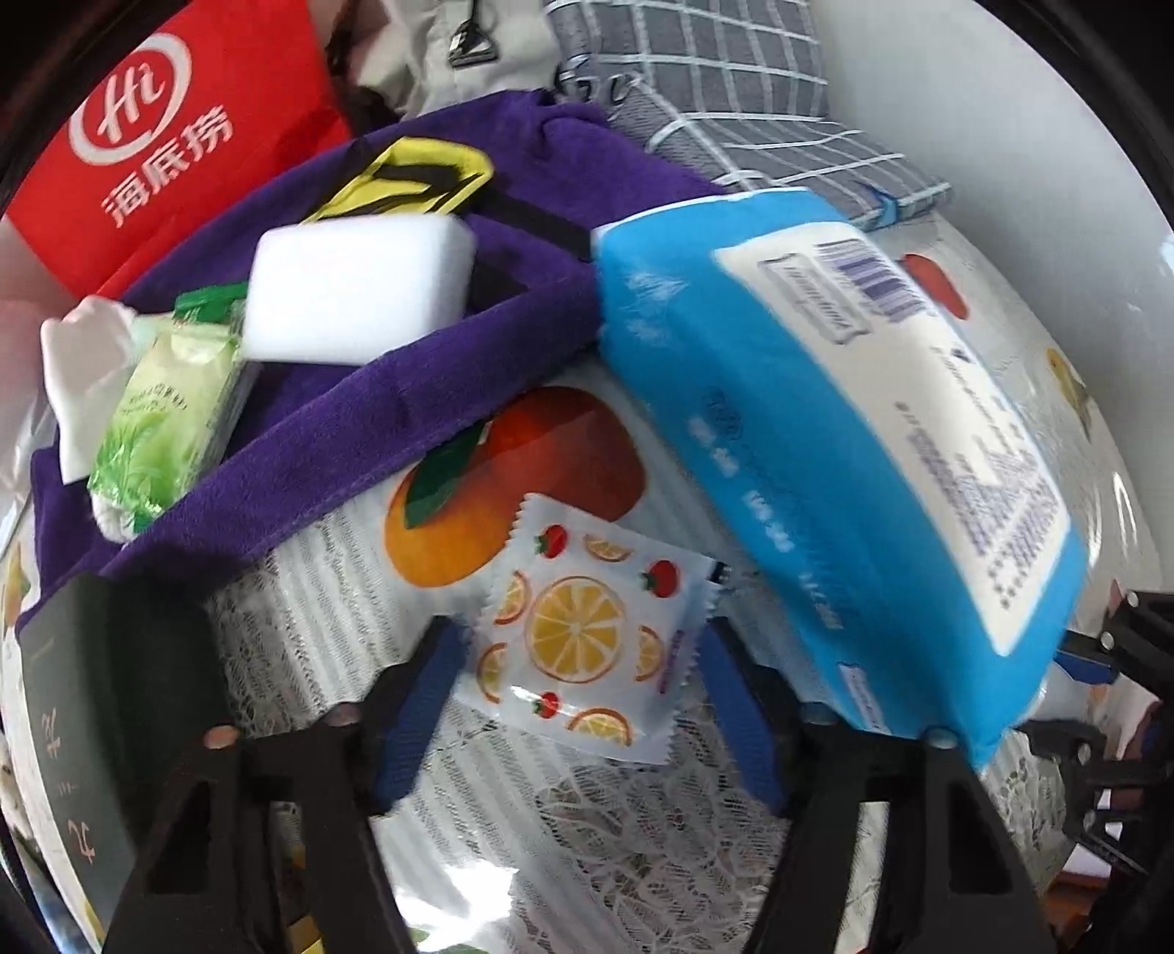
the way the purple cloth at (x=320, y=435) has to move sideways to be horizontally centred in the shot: right.
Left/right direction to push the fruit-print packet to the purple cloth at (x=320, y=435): left.
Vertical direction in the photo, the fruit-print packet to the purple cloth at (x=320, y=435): up.
